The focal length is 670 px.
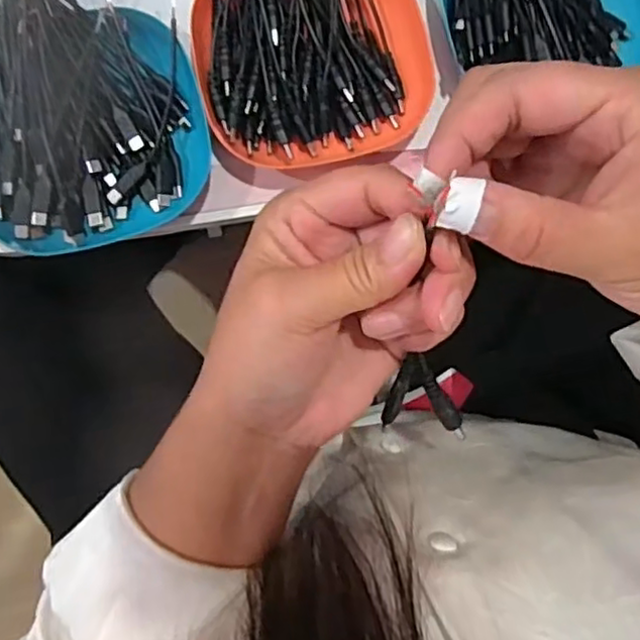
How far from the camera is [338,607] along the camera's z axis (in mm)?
265

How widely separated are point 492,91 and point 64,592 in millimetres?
260

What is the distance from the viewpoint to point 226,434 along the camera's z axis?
0.857 ft

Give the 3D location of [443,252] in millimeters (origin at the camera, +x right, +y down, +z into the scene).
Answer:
(40, -23, 214)

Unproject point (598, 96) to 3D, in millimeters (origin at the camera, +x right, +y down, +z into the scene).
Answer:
(82, -66, 189)

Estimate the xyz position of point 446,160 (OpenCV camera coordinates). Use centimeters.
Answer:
(3.8, -4.9, 19.7)

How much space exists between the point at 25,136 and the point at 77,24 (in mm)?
72

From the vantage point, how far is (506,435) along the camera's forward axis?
35.8 cm

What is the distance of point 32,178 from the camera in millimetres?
380

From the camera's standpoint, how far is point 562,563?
260 millimetres

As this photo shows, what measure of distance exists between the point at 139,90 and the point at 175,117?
26 millimetres

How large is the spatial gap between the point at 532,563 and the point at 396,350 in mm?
90

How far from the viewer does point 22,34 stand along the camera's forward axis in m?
0.367

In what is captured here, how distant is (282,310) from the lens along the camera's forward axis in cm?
22.3

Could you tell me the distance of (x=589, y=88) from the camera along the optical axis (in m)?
0.189

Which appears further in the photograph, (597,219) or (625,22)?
(625,22)

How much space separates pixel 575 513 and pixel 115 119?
314 millimetres

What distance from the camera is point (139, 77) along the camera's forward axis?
0.391 meters

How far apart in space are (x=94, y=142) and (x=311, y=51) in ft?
0.463
